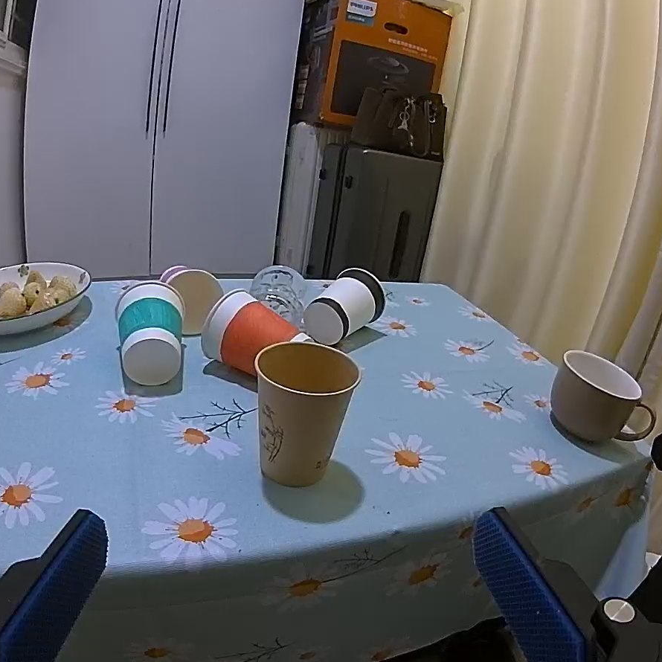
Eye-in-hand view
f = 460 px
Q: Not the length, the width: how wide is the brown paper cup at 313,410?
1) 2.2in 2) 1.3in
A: 1
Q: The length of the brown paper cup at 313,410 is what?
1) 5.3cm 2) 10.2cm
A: 2
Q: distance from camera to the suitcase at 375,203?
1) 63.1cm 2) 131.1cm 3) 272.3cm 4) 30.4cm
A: 2
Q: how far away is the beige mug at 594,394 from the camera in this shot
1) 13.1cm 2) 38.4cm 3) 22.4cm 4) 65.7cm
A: 2
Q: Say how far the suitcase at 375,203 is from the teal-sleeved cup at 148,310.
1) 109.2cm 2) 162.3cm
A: 1
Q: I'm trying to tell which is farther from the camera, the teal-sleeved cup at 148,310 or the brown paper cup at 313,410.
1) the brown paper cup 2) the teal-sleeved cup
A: 2
